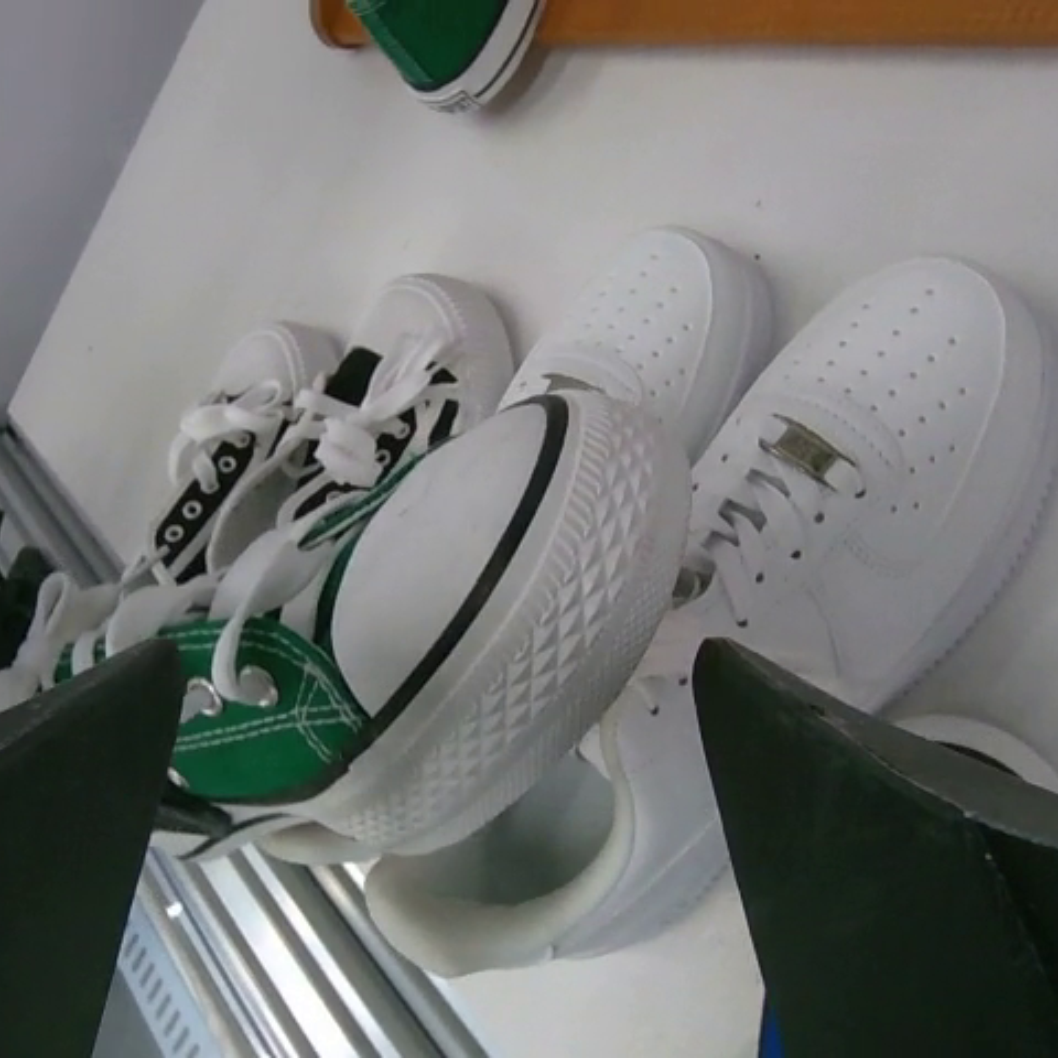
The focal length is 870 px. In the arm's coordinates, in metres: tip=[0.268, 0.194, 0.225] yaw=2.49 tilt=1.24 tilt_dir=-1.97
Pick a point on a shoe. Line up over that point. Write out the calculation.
Shoe: pixel (455, 49)
Going straight down, the gripper lands at: (449, 656)
Offset right in the image ~ -0.101 m
Offset up in the image ~ 0.313 m
Image right, in the arm's axes = (cos(yaw), sin(yaw)) = (cos(2.49), sin(2.49)) = (-0.795, 0.606)
Image up, in the arm's axes = (-sin(yaw), cos(yaw)) = (-0.606, -0.795)
Move = offset right * image right + offset up * image up = -0.101 * (-0.795, 0.606) + 0.313 * (-0.606, -0.795) = (-0.109, -0.310) m
Target = tip + move = (0.268, 0.194) + (-0.109, -0.310) = (0.159, -0.116) m
Distance to move = sqrt((-0.109)**2 + (-0.310)**2) = 0.329 m
Already lined up (within 0.02 m)? 0.329 >= 0.02, so no
